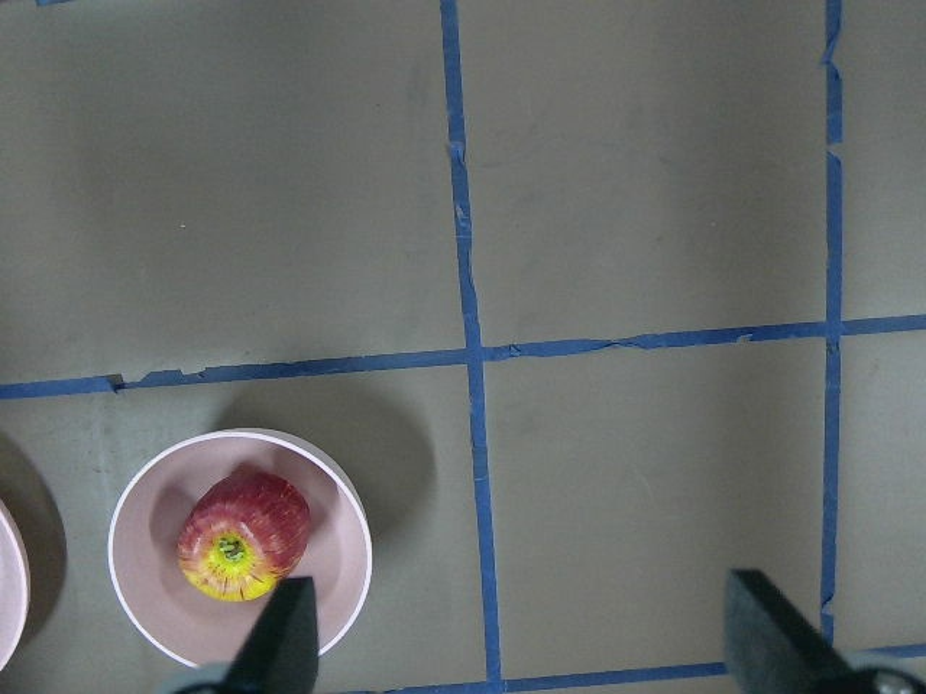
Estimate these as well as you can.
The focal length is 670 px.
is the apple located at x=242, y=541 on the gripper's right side No
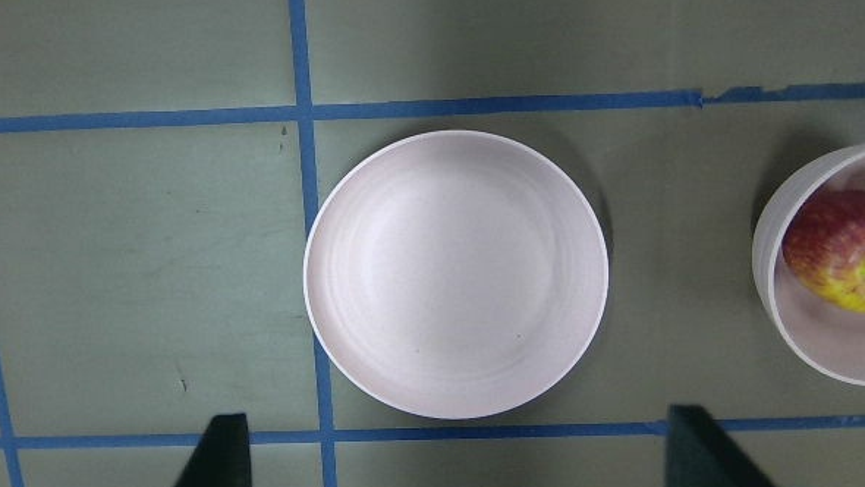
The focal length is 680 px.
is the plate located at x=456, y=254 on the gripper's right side Yes
